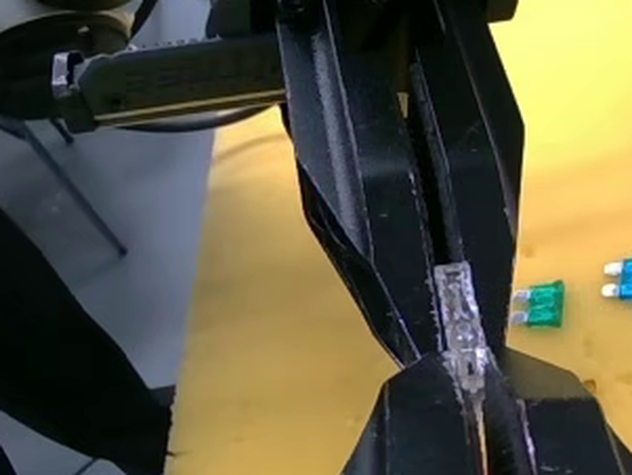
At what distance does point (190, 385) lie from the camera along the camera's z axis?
33.5cm

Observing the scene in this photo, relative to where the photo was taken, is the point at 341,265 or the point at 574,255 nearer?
the point at 341,265

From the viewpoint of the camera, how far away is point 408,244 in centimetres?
10.7

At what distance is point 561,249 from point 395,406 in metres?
0.248

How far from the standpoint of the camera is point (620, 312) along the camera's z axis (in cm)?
27.9

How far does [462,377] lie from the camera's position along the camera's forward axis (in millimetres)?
89

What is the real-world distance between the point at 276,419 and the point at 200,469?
33 mm

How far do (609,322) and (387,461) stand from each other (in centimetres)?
23.0

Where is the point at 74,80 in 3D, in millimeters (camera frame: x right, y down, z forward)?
(-43, -28, 154)

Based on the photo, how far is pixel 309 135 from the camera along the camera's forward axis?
124 mm

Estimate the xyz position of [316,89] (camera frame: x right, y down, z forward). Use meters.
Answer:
(0.000, -0.023, 0.130)

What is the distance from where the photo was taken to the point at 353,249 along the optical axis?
109 millimetres

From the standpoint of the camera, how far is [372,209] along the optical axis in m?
0.111

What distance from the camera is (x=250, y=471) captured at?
295mm

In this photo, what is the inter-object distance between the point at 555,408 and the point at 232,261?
12.23 inches

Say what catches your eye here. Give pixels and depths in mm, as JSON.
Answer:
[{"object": "pale fuse", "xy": [458, 318], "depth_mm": 98}]
